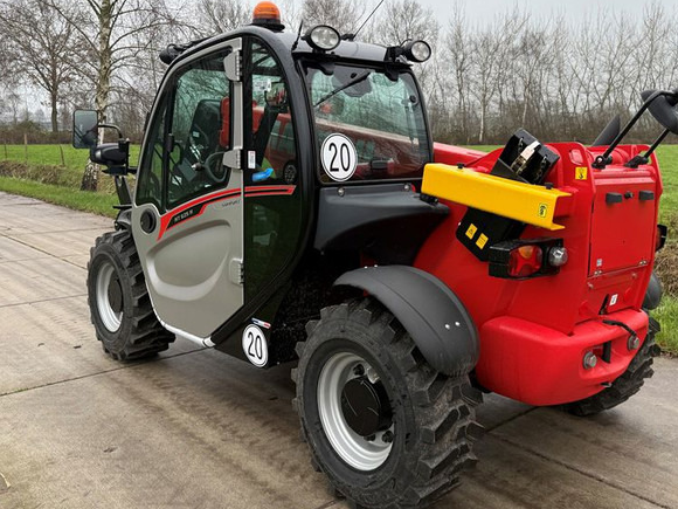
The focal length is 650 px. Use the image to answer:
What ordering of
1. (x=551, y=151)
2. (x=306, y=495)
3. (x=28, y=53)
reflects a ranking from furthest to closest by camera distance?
(x=28, y=53)
(x=306, y=495)
(x=551, y=151)

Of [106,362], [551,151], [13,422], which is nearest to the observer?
[551,151]

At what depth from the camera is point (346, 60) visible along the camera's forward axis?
338 cm

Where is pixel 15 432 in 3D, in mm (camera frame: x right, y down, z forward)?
(-1813, 994, 3784)

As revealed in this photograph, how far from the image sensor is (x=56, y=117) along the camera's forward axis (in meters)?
44.2

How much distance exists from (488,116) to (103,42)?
3399 cm

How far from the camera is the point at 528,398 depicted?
2814 millimetres

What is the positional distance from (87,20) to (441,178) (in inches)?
561

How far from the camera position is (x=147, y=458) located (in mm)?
3488

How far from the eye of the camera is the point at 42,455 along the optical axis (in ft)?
11.5

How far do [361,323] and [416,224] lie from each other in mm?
559

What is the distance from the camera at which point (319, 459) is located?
311 centimetres

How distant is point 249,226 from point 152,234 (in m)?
1.14

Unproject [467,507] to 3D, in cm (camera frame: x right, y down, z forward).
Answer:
(59, 115, 301)

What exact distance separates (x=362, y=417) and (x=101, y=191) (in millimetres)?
14351

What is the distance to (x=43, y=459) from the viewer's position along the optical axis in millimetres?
3476

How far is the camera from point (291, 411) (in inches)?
159

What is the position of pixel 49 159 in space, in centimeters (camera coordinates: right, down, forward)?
(-1219, -401, 2779)

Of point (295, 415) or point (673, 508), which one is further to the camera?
point (295, 415)

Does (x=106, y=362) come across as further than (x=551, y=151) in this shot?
Yes

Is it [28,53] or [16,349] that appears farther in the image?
[28,53]

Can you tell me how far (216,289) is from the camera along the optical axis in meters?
3.76

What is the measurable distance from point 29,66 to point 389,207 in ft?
54.9
